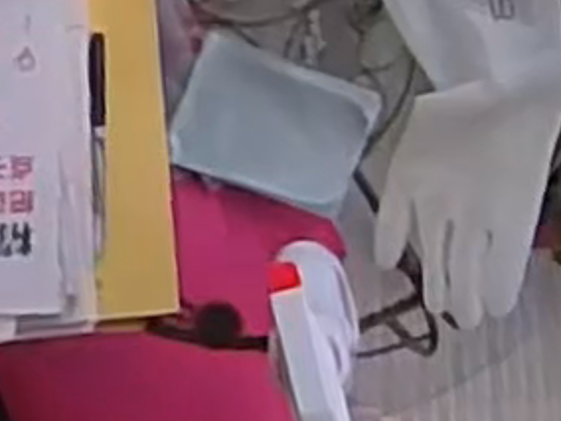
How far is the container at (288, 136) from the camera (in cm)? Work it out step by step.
Edges: (184, 90), (359, 163)
Actual size ≈ 15.7 cm
Size in pixels = sqrt((359 - 184)^2 + (163 - 90)^2) = 190 px
Focal length ≈ 1390 px
Depth = focal length * actual size / size in pixels = 1390 * 15.7 / 190 = 114.9 cm
